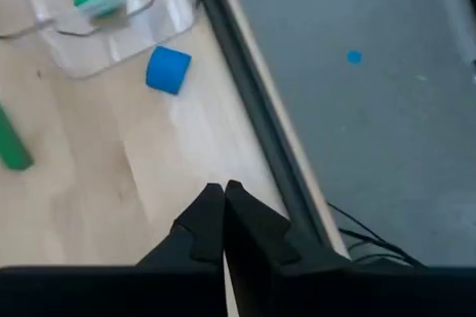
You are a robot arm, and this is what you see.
Question: If I'm looking into the lens and want the green block seen at (14, 156) moved next to the small blue block seen at (169, 61), do I move it to my right or left? Return JSON.
Answer: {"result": "left"}

Question: Which way, right or left, should the view swing so the shot moves off the small blue block seen at (169, 61) and onto the green block seen at (14, 156)? Return JSON.
Answer: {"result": "left"}

Question: Sweeping a ruler's edge top-to-bottom across the picture, which object does it meet first, the small blue block seen at (169, 61) or the green block seen at (14, 156)? Return JSON.
Answer: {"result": "the small blue block"}

